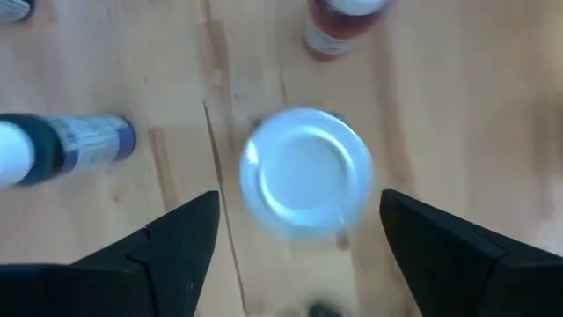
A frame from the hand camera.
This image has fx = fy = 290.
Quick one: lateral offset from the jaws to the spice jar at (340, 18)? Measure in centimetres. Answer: 1.4 cm right
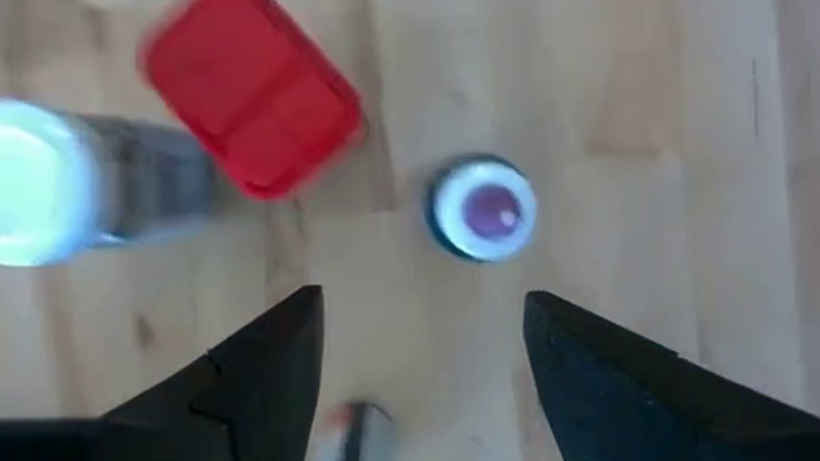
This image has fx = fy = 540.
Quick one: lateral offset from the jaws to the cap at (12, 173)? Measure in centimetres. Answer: 10.6 cm left
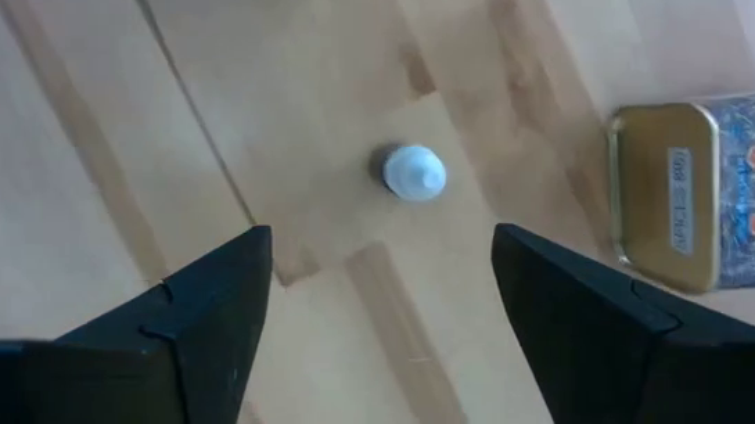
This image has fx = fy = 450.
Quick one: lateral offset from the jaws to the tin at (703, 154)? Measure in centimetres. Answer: 10.2 cm right
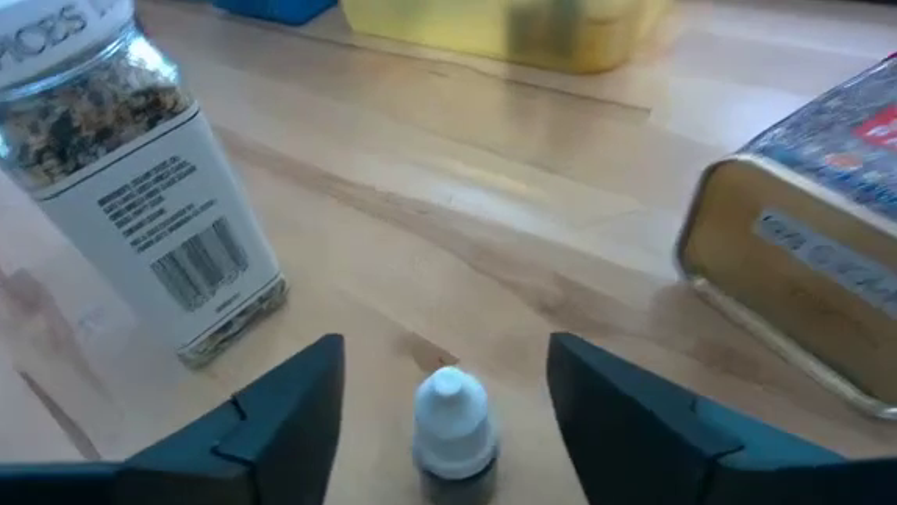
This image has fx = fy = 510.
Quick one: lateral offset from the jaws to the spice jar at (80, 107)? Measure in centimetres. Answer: 7.9 cm left
